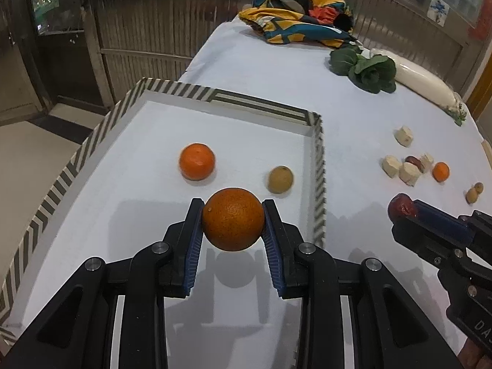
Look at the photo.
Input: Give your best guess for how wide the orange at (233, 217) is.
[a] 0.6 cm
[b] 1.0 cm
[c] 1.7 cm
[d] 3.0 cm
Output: d
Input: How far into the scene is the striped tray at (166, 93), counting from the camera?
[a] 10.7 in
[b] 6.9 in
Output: a
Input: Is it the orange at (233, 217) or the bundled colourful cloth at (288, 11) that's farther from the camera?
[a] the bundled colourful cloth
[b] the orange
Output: a
